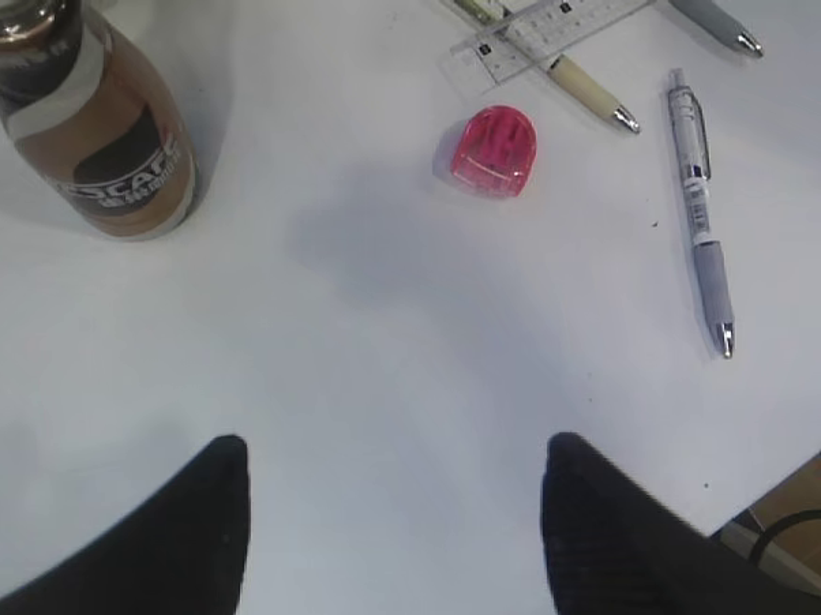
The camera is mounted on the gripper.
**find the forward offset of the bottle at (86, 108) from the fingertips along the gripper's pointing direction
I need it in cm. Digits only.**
12.2

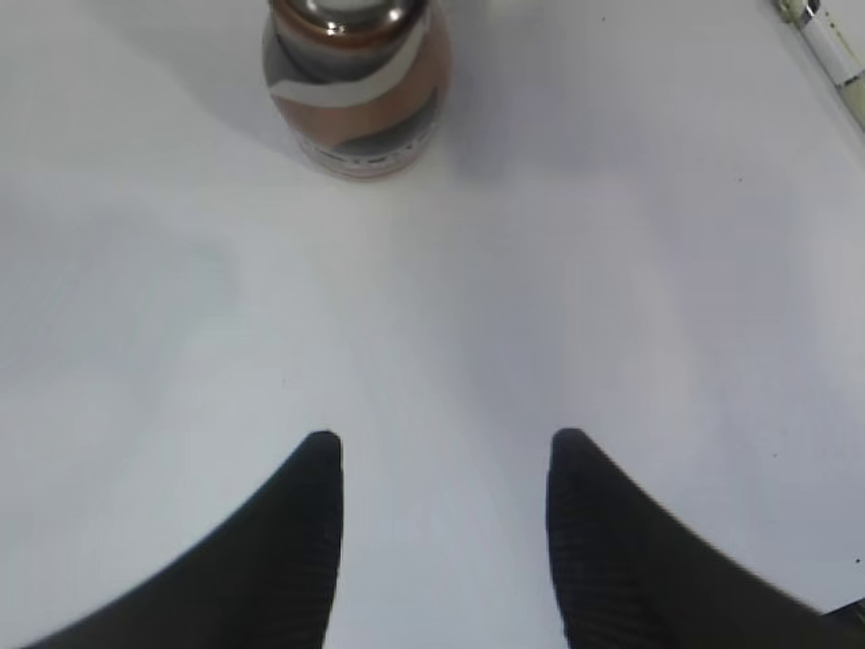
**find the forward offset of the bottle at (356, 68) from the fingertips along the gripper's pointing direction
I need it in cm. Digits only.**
7.6

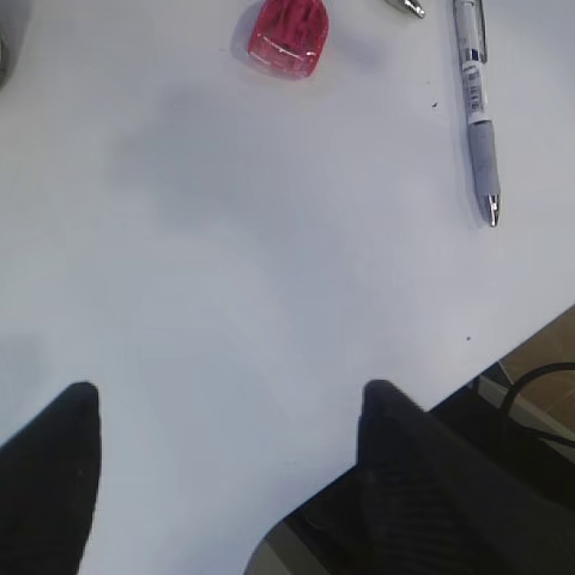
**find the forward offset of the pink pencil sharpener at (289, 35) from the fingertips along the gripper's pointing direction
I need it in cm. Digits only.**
21.9

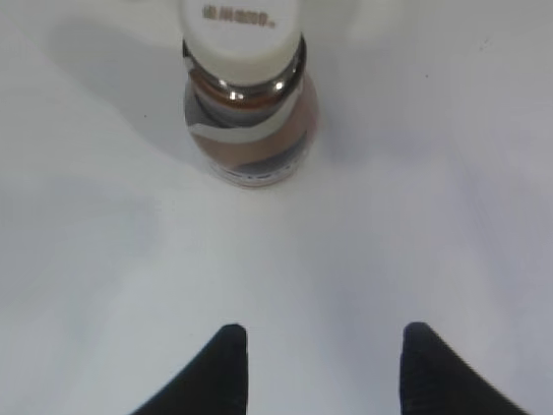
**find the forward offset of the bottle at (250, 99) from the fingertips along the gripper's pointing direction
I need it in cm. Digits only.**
6.0

